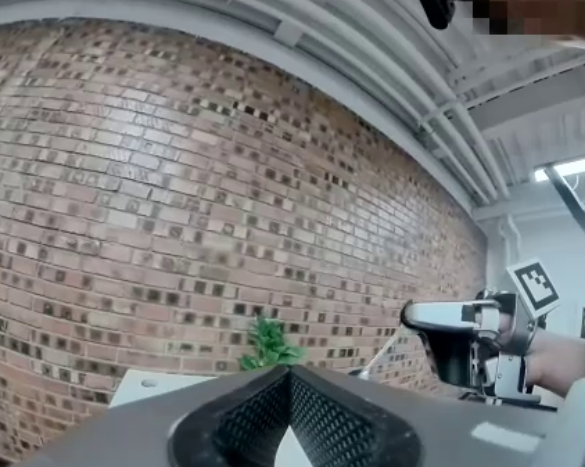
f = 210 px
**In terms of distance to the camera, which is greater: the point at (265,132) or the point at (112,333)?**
Comparing the point at (265,132) with the point at (112,333), the object at greater depth is the point at (265,132).

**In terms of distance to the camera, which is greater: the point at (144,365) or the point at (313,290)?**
Comparing the point at (144,365) with the point at (313,290), the object at greater depth is the point at (313,290).

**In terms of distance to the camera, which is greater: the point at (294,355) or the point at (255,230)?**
Comparing the point at (294,355) with the point at (255,230), the object at greater depth is the point at (255,230).

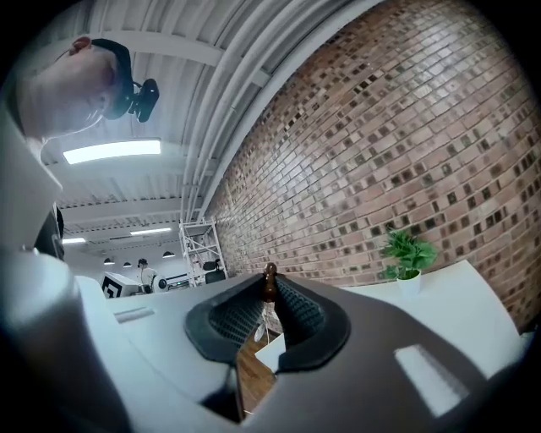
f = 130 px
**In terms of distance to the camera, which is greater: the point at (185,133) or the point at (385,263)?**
Comparing the point at (185,133) with the point at (385,263), the object at greater depth is the point at (185,133).

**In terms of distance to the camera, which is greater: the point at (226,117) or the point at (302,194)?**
Comparing the point at (226,117) with the point at (302,194), the object at greater depth is the point at (226,117).

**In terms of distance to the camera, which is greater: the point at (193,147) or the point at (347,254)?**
Comparing the point at (193,147) with the point at (347,254), the object at greater depth is the point at (193,147).

